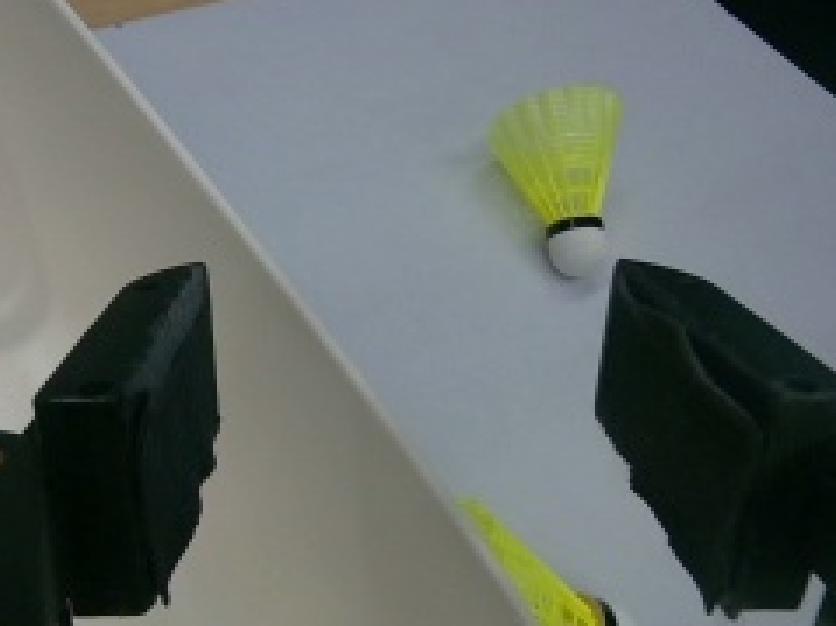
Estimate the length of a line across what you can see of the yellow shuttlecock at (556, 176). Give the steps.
Physical size ≈ 4.9 cm
Endpoints: (503, 170), (608, 183)
Apparent size = √((608 - 503)² + (183 - 170)²) = 106 px
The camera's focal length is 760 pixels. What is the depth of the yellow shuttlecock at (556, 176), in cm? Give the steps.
Distance = focal length × physical size / apparent size = 760 × 4.9 / 106 = 35.1 cm
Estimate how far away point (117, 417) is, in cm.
7.3
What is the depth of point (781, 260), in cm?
41.2
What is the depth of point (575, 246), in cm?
34.7
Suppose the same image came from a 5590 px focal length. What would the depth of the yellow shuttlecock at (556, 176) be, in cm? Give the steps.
Distance = focal length × physical size / apparent size = 5590 × 4.9 / 106 = 258.4 cm
